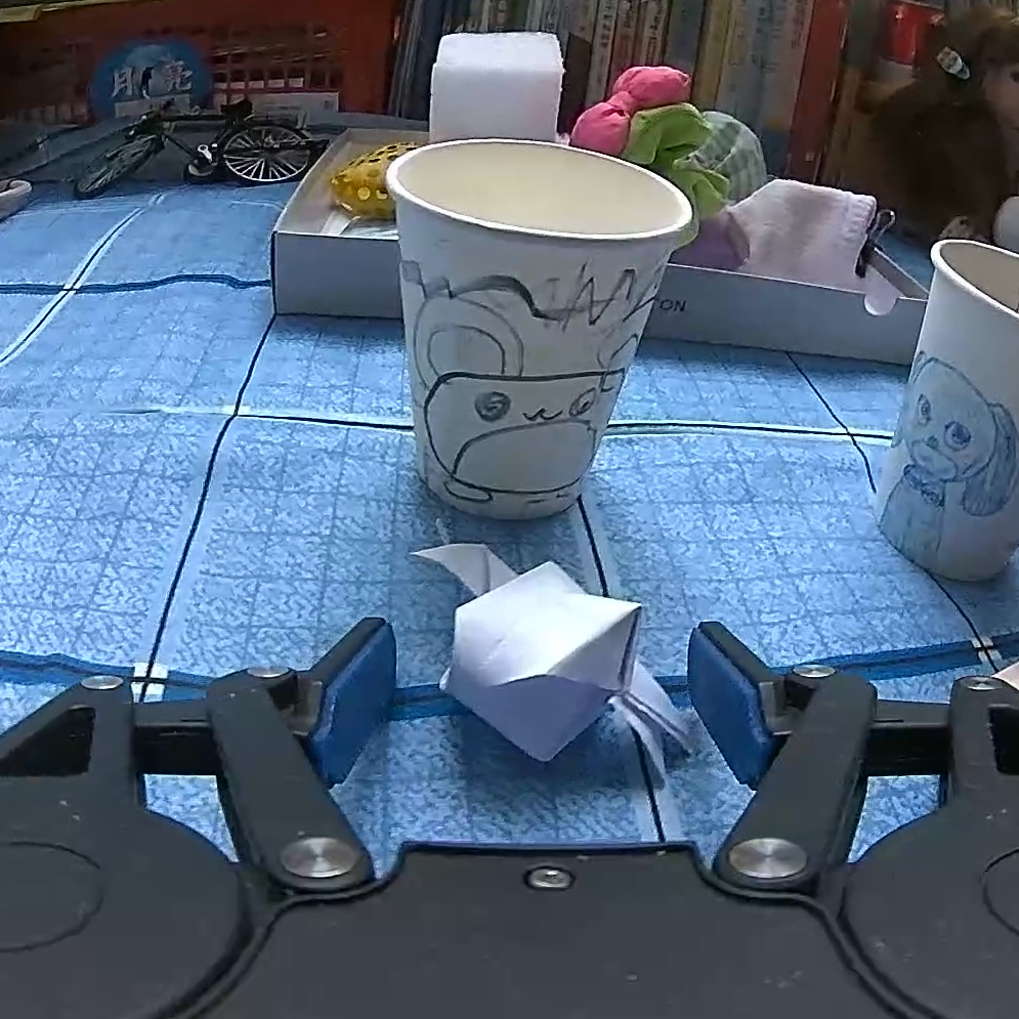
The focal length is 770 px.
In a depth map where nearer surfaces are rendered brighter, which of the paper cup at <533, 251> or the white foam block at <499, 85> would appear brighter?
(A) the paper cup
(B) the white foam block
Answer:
(A) the paper cup
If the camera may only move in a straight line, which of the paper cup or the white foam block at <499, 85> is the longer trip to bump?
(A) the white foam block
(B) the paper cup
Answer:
(A) the white foam block
